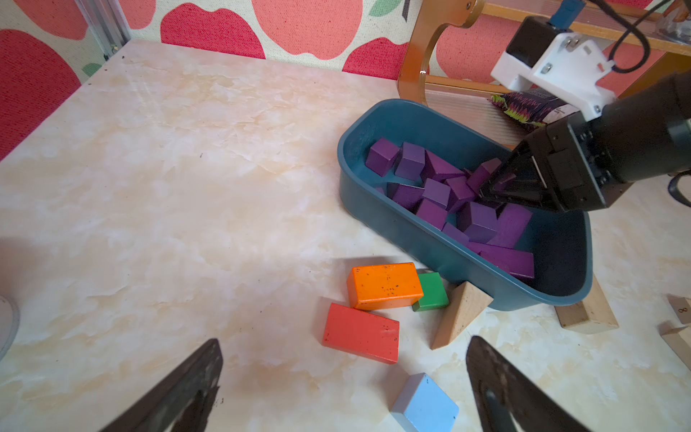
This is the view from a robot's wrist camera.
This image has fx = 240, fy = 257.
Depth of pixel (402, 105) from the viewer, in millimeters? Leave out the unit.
292
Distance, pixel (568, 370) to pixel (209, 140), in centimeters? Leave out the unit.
43.7
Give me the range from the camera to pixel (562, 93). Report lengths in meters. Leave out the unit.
0.174
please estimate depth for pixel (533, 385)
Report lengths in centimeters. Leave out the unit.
6.8
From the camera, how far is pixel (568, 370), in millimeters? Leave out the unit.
218
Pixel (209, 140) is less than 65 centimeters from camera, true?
yes
